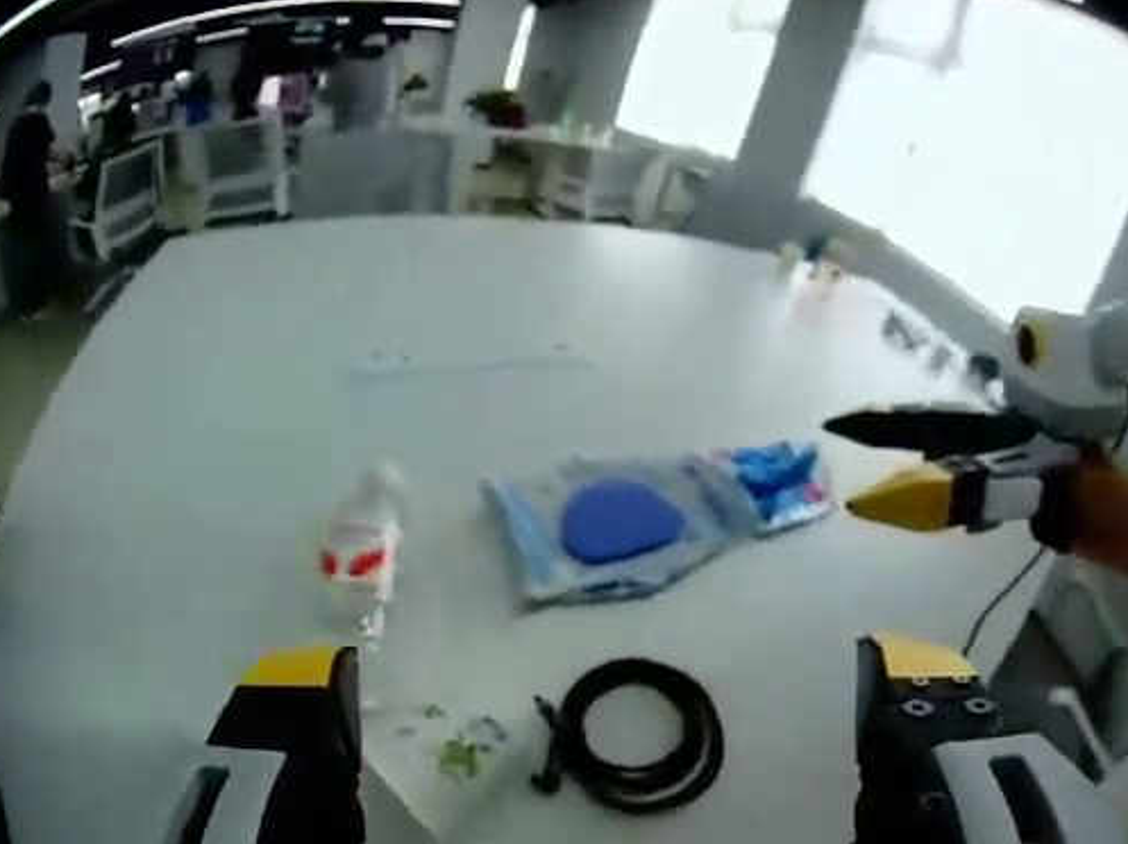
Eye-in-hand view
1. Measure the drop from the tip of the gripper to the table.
188 millimetres
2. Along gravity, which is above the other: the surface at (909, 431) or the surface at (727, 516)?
the surface at (909, 431)
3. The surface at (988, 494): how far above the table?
223 millimetres
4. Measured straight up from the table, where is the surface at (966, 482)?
222 millimetres
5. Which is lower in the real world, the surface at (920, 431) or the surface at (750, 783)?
the surface at (750, 783)
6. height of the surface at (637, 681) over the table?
0 millimetres
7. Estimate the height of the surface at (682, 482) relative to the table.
16 millimetres
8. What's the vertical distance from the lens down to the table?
305 millimetres
